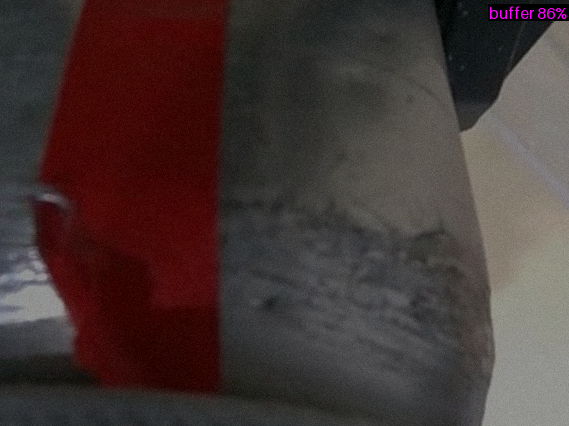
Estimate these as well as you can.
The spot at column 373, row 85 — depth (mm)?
54
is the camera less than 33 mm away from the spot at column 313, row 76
nope
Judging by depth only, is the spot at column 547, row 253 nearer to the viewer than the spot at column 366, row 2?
nope
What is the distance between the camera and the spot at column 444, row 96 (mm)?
60
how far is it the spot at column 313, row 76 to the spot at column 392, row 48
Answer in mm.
8
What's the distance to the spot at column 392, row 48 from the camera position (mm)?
56
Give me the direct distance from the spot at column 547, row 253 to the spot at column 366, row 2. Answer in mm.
315
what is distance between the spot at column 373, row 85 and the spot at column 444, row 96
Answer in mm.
8
